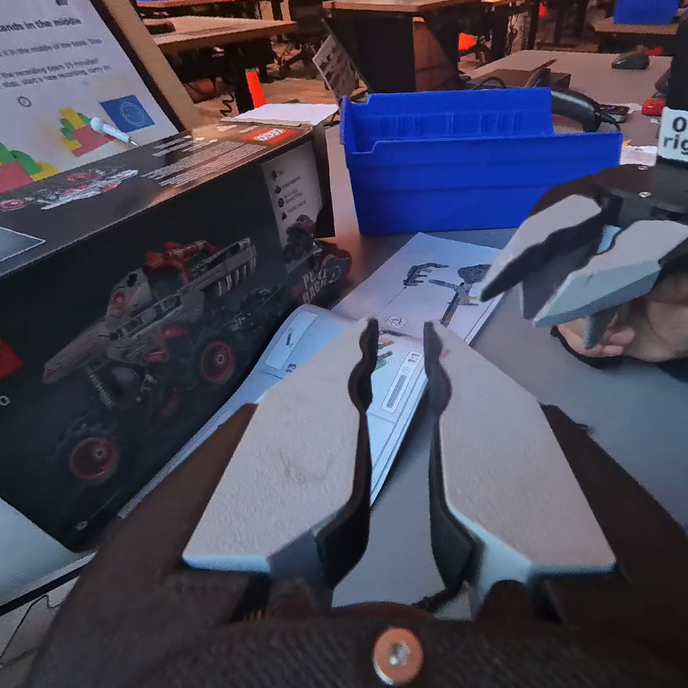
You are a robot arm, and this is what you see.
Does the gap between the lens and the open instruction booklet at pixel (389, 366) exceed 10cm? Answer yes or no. yes
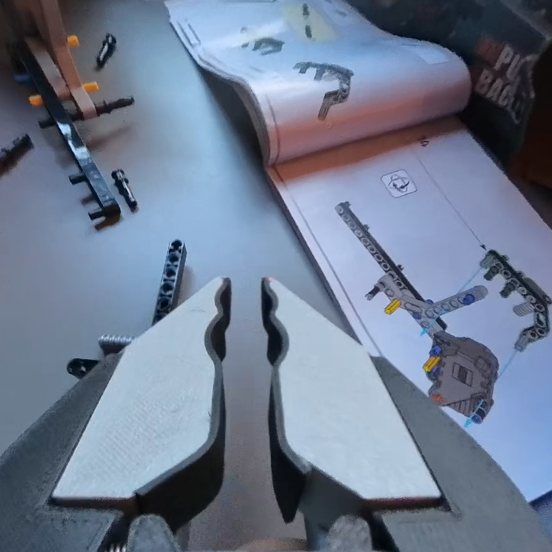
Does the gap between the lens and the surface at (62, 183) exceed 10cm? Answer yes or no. yes
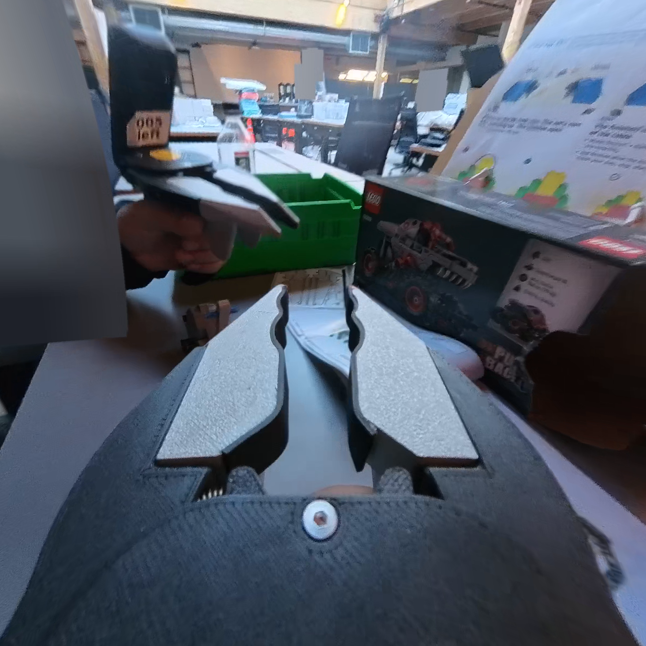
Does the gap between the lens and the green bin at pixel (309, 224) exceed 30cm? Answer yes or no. yes
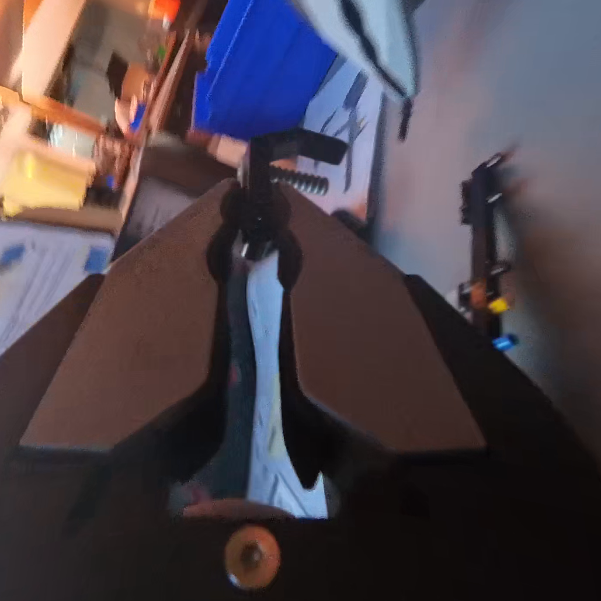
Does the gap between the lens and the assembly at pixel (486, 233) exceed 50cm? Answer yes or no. no
